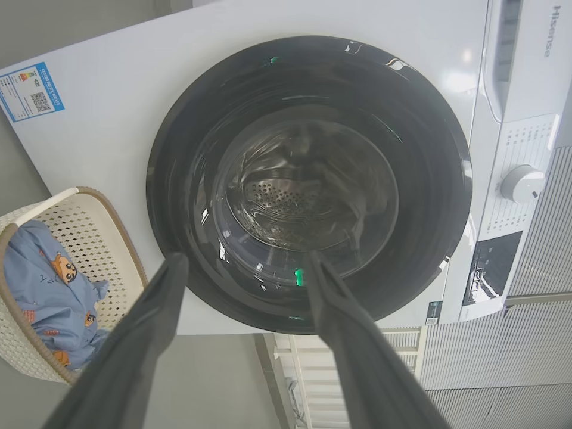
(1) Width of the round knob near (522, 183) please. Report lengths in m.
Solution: roughly 0.053 m
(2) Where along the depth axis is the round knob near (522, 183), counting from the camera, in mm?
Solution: roughly 417 mm
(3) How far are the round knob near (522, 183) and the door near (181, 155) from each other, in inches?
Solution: roughly 19.3 in
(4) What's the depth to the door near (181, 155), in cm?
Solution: roughly 40.8 cm
